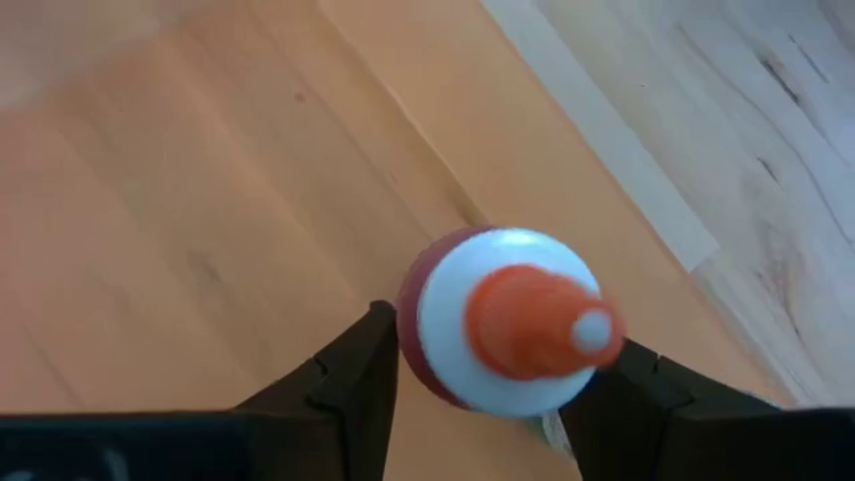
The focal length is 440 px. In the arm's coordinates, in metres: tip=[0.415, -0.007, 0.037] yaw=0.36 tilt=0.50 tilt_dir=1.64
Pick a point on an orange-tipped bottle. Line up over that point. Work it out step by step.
Orange-tipped bottle: pixel (515, 321)
Where the gripper would land: (436, 309)
Offset right in the picture ≈ -0.007 m (as if seen from straight overhead; perspective puts the point's pixel right of the landing spot)
Offset up in the picture ≈ 0.002 m
Picture right, in the arm's axes = (cos(yaw), sin(yaw)) = (cos(0.36), sin(0.36)) = (0.936, 0.352)
Picture up, in the arm's axes = (-sin(yaw), cos(yaw)) = (-0.352, 0.936)
Move = offset right × picture right + offset up × picture up = -0.007 × (0.936, 0.352) + 0.002 × (-0.352, 0.936) = (-0.007, -0.001) m
New position = tip + move = (0.415, -0.007) + (-0.007, -0.001) = (0.408, -0.008) m
Length of the move = √((-0.007)² + (-0.001)²) = 0.007 m
Lined up already (within 0.02 m)? 0.007 < 0.02, so yes
